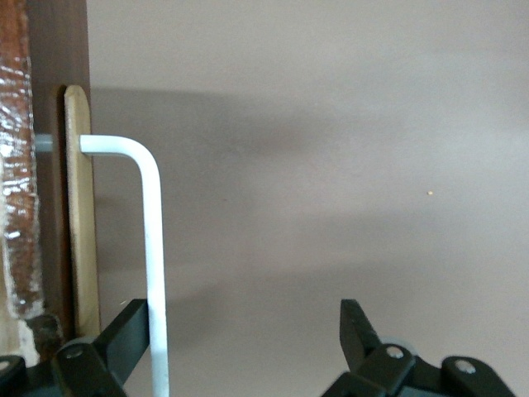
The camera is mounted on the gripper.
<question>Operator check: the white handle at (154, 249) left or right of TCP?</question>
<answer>Left, that's it.</answer>
